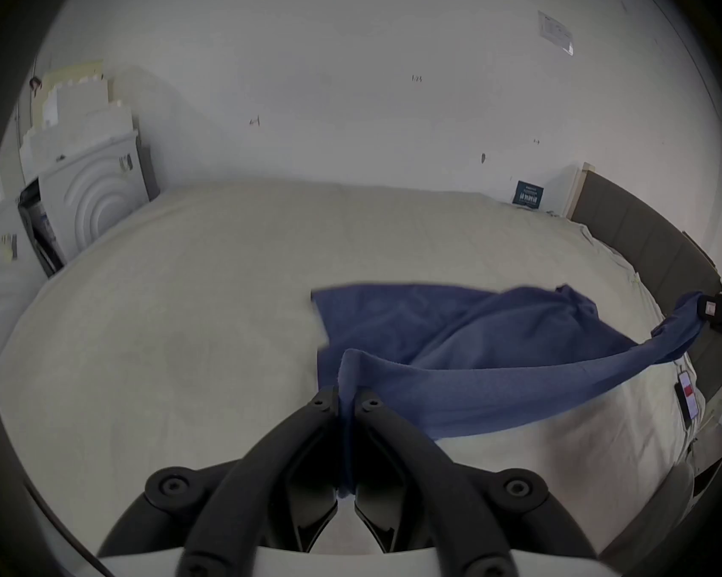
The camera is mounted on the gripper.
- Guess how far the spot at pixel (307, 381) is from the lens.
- 27.1 cm
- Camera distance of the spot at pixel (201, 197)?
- 70.6 cm
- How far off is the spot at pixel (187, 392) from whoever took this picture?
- 23.0 cm
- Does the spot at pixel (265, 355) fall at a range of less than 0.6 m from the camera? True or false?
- True
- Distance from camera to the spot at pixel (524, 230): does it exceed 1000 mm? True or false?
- False
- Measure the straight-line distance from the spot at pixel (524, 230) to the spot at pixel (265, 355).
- 84.3 cm
